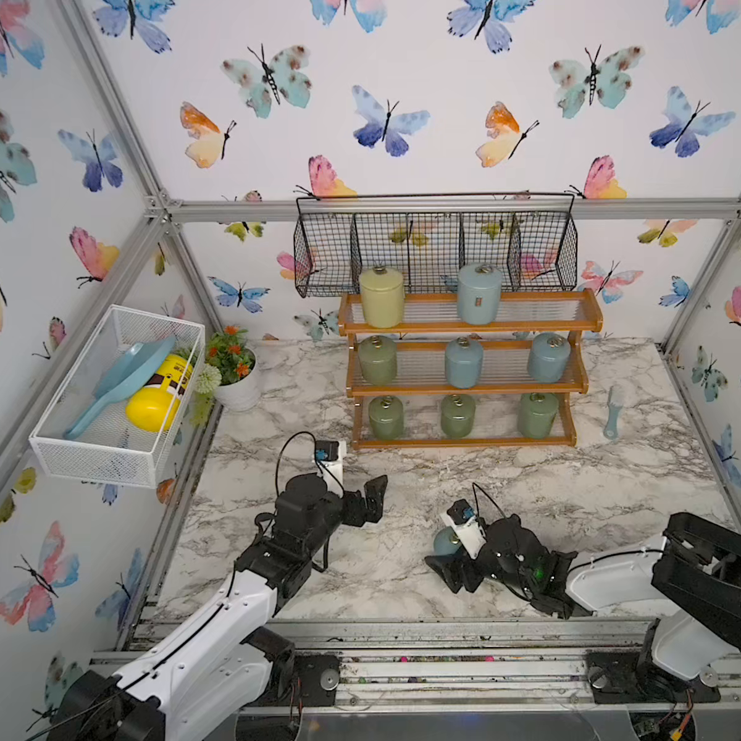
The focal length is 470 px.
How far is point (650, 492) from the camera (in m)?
0.97
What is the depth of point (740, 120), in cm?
84.6
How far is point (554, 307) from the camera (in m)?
1.20
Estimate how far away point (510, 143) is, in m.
0.87
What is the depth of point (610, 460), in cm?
102.2
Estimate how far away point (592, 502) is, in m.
0.96
